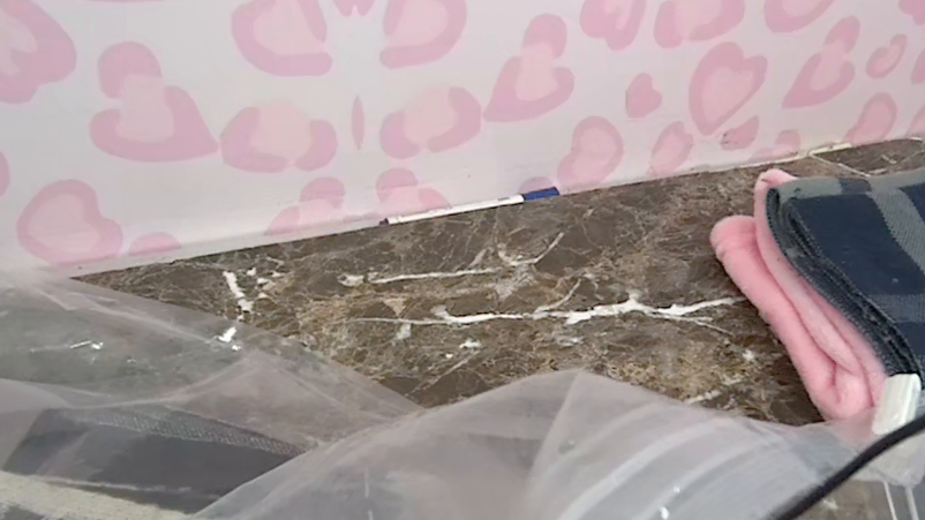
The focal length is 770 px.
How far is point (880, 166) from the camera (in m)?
0.683
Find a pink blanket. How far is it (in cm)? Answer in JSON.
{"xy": [841, 372], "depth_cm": 45.6}
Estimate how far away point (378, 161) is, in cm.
55.6
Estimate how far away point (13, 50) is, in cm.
42.5
